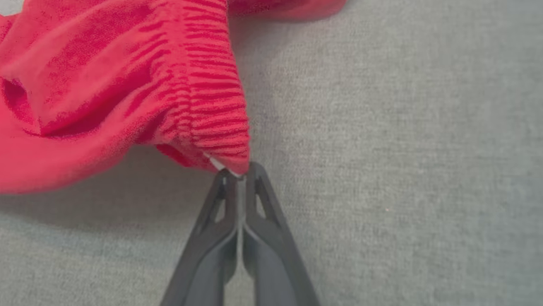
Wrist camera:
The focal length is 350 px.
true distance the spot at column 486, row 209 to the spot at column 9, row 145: 20.4 cm
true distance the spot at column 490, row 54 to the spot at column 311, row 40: 7.2 cm
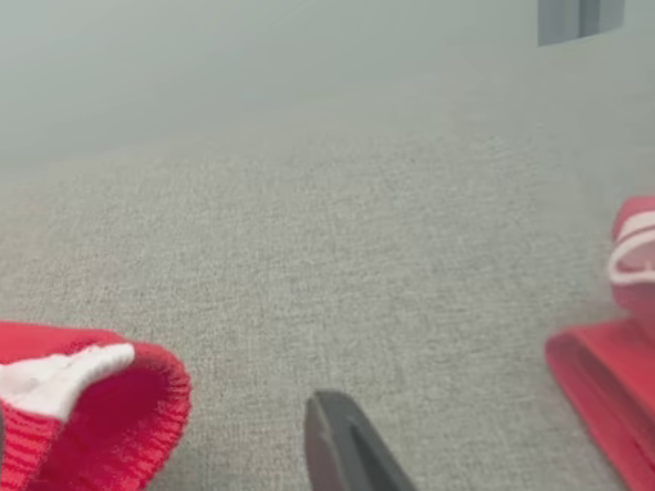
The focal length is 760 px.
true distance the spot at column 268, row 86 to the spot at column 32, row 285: 43.9 cm
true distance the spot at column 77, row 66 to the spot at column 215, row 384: 52.9 cm
